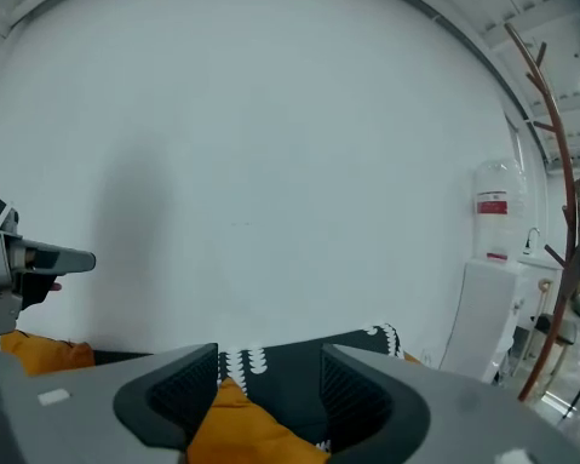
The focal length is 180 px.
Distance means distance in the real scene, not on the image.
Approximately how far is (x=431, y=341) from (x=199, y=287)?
1047mm

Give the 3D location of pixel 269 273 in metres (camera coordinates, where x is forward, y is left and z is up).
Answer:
(0.483, 0.055, -0.111)

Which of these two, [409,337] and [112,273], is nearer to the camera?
[112,273]

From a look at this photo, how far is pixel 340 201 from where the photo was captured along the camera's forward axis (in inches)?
21.14

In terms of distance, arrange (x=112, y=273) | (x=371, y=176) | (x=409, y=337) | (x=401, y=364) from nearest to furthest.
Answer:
(x=401, y=364) < (x=112, y=273) < (x=371, y=176) < (x=409, y=337)

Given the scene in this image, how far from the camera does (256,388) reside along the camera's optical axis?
1.260 ft

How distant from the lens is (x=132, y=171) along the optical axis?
386mm

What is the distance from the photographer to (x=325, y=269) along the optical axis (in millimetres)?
526

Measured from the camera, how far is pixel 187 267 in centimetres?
42.5

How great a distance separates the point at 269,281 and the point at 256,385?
29.6 cm

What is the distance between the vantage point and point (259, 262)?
1.561 ft

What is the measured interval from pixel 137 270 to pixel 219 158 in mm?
376

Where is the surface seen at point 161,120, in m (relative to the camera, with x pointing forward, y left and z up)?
(0.405, 0.341, 0.322)

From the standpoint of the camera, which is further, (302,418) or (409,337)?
(409,337)

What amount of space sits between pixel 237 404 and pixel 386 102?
1.057m

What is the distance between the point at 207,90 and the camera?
0.438 m

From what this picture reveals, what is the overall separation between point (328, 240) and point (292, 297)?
7.63 inches

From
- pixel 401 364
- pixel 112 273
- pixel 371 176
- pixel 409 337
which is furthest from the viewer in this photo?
pixel 409 337

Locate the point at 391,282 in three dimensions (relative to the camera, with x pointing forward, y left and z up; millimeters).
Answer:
(597, -362, -170)

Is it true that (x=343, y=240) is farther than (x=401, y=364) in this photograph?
Yes

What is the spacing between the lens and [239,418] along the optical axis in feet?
0.918

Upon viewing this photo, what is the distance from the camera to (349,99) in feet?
1.808

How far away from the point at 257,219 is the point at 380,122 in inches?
21.49
